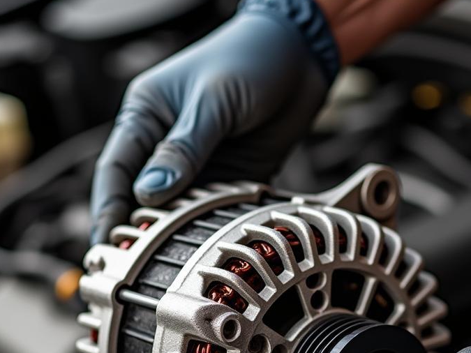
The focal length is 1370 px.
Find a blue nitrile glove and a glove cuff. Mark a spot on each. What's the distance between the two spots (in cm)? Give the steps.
Blue nitrile glove: at (218, 105), depth ≈ 67.9 cm
Glove cuff: at (294, 14), depth ≈ 72.2 cm
Gap across the image ≈ 6.7 cm
Depth gap = 72.2 − 67.9 = 4.3 cm
Distance = √(gap across the image² + depth gap²) = √(6.7² + 4.3²) = 8.0 cm
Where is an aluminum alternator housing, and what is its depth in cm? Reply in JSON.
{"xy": [239, 343], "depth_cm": 55.9}
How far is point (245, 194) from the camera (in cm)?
62.4
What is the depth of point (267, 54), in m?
0.697
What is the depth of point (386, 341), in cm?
57.8
